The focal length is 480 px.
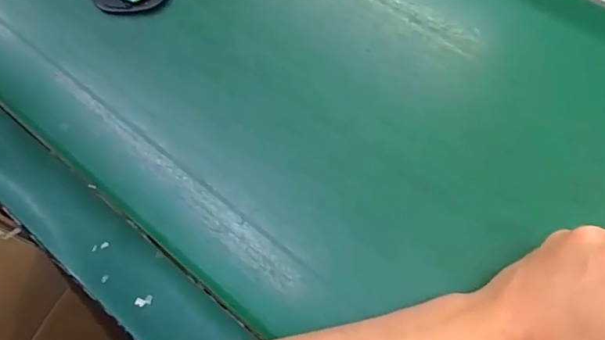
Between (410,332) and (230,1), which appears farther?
(230,1)

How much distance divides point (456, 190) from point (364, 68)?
0.13 meters

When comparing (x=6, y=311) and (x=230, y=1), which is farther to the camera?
(x=230, y=1)

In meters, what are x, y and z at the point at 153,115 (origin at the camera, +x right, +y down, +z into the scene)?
(-0.121, -0.045, 0.392)

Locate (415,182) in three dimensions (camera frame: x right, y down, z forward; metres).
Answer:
(0.087, 0.009, 0.371)

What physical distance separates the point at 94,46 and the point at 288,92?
0.19m

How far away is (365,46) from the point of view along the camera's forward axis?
0.41 meters

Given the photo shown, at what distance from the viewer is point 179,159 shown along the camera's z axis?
37.4cm

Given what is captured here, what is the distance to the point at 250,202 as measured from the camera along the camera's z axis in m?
0.36

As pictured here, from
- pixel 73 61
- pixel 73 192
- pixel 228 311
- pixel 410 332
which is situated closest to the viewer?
pixel 410 332

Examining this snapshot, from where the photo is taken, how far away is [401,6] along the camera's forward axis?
427mm

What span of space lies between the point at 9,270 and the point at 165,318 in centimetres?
10.8

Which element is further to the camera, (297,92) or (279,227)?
(297,92)

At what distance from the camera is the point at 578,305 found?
249 mm

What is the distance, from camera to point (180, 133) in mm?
385

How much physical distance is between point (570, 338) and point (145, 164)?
299mm

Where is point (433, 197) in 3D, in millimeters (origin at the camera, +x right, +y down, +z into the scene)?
(100, 20, 368)

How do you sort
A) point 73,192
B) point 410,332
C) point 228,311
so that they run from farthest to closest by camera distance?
1. point 73,192
2. point 228,311
3. point 410,332

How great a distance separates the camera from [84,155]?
0.39 m

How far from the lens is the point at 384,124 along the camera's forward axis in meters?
0.39

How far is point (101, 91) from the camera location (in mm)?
410

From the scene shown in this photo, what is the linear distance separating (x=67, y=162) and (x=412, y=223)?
0.901 ft

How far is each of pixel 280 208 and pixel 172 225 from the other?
0.261ft
